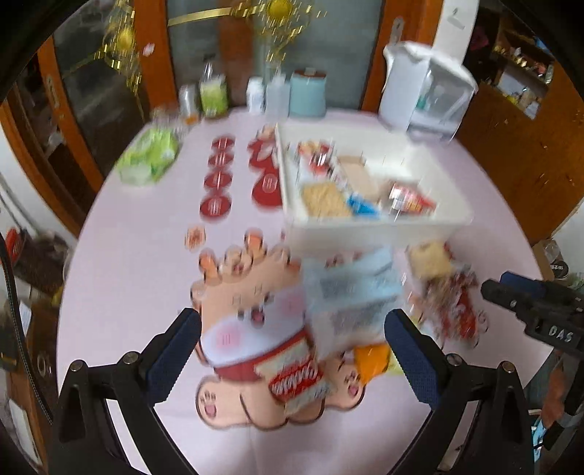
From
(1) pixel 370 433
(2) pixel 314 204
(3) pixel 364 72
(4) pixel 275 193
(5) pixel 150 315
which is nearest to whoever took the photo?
(1) pixel 370 433

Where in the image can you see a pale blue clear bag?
[350, 292]

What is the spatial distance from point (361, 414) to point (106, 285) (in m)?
0.406

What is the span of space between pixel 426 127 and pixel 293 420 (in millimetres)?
709

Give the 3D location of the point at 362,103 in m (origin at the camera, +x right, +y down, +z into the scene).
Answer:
(0.240, -0.478, 0.610)

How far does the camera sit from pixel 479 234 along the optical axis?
1.240ft

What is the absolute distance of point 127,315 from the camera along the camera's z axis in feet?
0.805

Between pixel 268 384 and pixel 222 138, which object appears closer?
pixel 268 384

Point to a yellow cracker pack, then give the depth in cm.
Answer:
(431, 259), 29.8 cm

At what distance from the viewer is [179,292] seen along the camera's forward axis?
0.898ft

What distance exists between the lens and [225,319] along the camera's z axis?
262 mm

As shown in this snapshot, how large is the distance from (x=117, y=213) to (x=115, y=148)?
52.6cm

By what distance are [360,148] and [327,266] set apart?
27.5cm

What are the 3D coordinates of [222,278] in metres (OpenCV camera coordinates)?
(-0.091, 0.041, 0.290)

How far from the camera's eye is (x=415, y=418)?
197 mm

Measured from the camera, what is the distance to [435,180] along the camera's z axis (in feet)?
1.182

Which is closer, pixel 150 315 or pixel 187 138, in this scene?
pixel 150 315

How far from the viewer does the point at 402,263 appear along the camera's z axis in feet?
1.059

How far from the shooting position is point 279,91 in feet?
1.506

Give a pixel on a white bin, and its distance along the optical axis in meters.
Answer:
(431, 227), 0.277 meters
